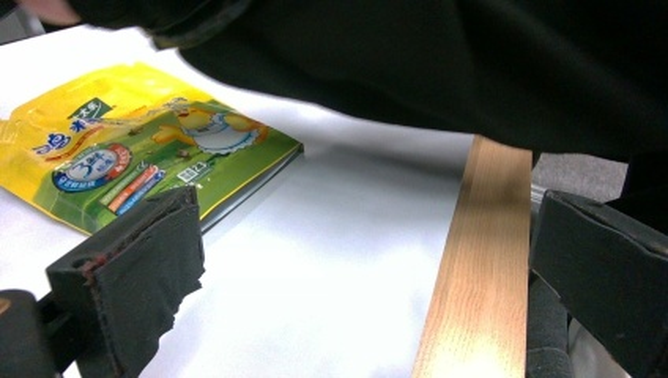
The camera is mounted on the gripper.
Comparing pixel x=252, y=95 and pixel x=100, y=213, the more distant object is pixel x=252, y=95.
Comparing pixel x=106, y=320 and pixel x=93, y=218, the smaller distance from the camera belongs to pixel x=106, y=320.
The distance from the camera to pixel x=528, y=98 comes out to 167 millimeters.
